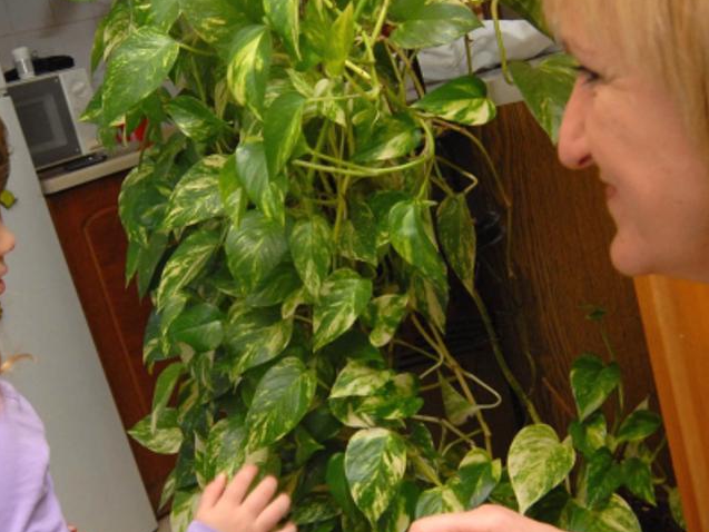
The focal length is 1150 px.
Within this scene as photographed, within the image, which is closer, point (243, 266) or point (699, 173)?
point (699, 173)

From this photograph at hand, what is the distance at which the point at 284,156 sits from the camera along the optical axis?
3.52 ft

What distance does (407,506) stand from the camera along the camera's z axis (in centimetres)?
124

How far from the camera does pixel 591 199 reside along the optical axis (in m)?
1.42

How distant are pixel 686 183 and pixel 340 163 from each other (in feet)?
1.78

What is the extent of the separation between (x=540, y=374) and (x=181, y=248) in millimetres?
578

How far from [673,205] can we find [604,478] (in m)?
0.57

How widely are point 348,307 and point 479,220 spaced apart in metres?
0.46

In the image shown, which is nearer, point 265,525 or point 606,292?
point 265,525

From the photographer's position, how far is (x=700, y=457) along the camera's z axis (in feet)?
3.83

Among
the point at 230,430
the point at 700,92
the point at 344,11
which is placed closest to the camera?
the point at 700,92

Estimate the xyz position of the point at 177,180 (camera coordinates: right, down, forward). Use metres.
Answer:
(-0.23, -0.11, 1.48)

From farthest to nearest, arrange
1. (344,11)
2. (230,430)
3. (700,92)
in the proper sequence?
(230,430) > (344,11) > (700,92)

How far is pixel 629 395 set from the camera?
1.53 metres

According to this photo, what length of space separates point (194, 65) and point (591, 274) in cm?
56

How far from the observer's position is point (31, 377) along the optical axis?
2.69 meters

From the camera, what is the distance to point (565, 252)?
4.90ft

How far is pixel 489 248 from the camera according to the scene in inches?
63.6

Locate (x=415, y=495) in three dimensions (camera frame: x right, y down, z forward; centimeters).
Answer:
(7, 25, 126)

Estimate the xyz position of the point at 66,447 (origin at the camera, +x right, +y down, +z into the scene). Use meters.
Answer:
(-0.70, 0.44, 2.75)

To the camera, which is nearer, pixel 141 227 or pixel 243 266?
pixel 243 266

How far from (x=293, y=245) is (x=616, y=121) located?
1.71 ft

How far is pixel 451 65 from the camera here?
5.13 feet
